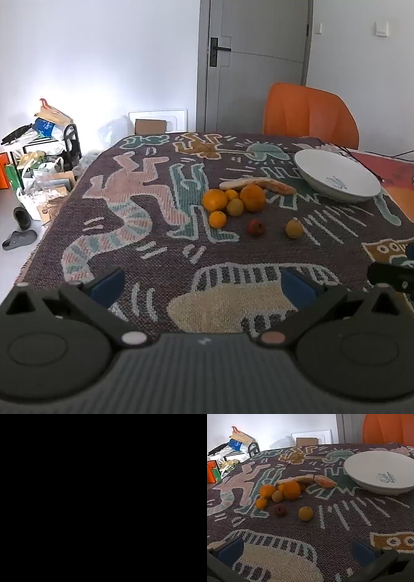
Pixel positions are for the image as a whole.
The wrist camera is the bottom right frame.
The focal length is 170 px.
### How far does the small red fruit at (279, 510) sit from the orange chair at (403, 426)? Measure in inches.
about 32.7 in

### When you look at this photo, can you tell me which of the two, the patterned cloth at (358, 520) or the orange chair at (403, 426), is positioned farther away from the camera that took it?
the orange chair

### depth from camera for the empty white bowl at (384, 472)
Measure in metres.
about 0.412 m

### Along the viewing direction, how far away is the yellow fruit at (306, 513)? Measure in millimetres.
about 307 mm

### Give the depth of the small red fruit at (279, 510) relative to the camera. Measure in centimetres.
about 32.9 cm

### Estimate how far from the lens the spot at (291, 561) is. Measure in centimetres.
about 24.1 cm

